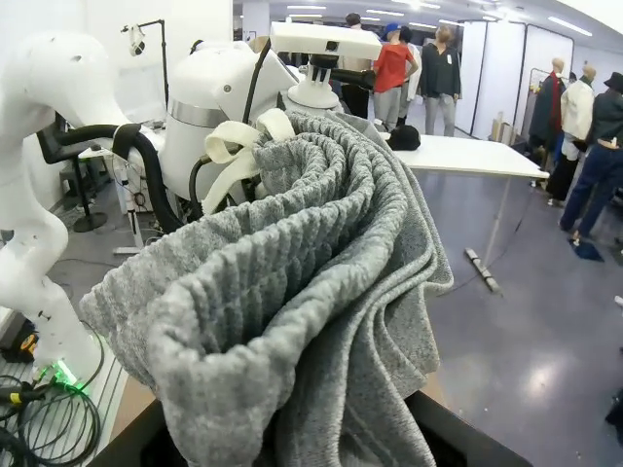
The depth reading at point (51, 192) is 2.74 metres.
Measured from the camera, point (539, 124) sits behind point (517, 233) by 0.44 metres.
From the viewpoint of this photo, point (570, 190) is 3.01 metres away.
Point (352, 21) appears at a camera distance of 3.35 metres.
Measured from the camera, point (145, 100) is 2.08 metres away.
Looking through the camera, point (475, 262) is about 2.30 metres away.
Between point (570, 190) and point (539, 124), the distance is 0.78 metres.
